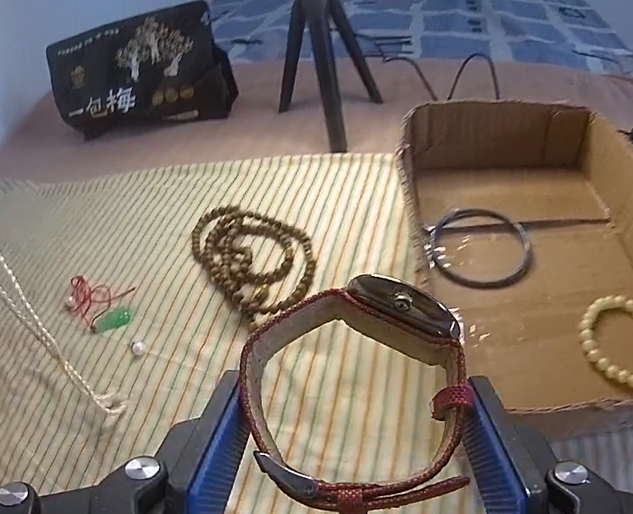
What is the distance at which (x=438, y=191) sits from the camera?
354 mm

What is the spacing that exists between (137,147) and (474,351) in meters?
0.44

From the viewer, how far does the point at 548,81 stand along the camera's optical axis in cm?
50.2

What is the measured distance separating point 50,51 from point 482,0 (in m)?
0.86

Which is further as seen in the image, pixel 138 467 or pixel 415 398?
pixel 415 398

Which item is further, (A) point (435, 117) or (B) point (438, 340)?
(A) point (435, 117)

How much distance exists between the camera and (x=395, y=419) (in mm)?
237

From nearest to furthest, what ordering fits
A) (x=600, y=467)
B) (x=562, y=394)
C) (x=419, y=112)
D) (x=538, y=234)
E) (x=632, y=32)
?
1. (x=600, y=467)
2. (x=562, y=394)
3. (x=538, y=234)
4. (x=419, y=112)
5. (x=632, y=32)

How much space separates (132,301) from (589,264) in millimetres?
332

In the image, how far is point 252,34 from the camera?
794 millimetres

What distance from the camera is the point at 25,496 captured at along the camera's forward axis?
0.217 feet

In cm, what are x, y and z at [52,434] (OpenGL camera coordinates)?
(-17.7, -11.6, -25.4)

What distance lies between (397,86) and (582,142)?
25.3 centimetres

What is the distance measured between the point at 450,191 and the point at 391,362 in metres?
0.16

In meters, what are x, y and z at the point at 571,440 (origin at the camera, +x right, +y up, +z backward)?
(0.135, -0.099, -0.206)

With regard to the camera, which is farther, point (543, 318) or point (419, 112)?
point (419, 112)

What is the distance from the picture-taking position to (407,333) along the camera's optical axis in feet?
0.37

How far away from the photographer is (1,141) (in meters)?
0.61

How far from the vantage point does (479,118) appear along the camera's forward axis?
1.141 feet

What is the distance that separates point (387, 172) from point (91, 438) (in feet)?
1.03

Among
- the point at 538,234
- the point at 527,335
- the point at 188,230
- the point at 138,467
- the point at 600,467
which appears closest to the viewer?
the point at 138,467

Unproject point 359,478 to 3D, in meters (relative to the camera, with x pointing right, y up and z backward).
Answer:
(0.020, -0.114, -0.216)

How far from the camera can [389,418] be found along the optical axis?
0.24m
